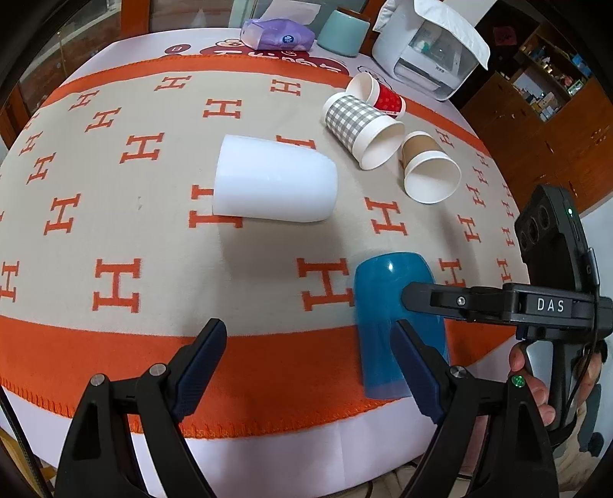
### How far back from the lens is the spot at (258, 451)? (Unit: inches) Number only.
5.1

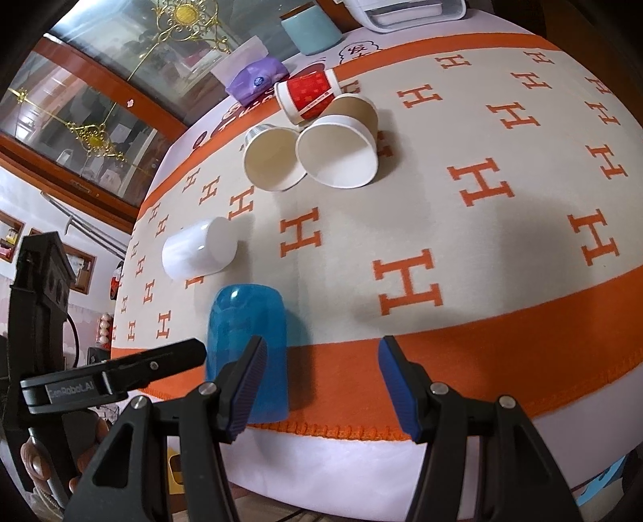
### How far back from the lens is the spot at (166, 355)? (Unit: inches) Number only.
4.5

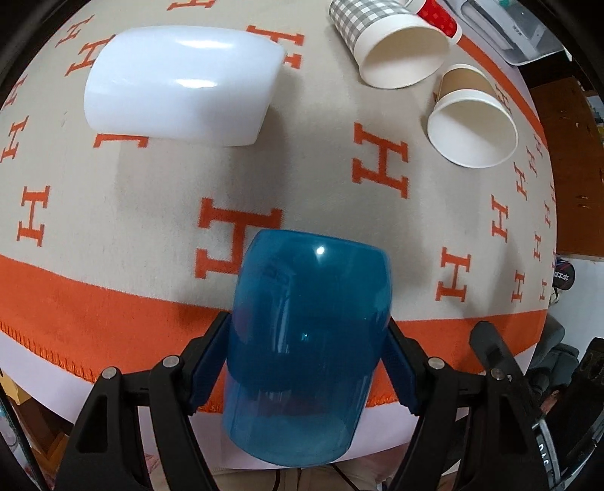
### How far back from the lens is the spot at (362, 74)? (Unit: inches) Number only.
4.8

